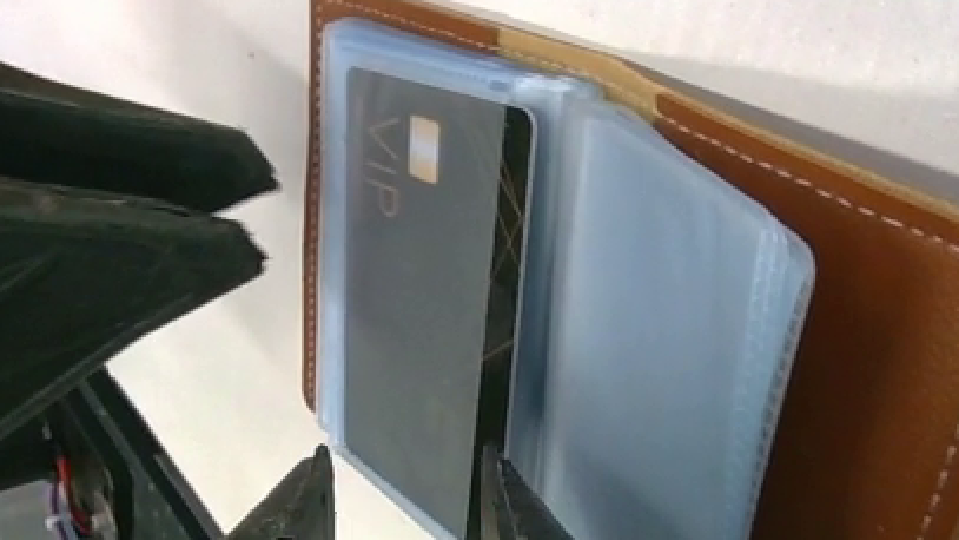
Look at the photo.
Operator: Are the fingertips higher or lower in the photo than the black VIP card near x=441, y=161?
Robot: lower
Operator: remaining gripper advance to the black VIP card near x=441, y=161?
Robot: ~4.8cm
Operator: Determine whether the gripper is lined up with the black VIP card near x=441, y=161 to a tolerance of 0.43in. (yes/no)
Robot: no
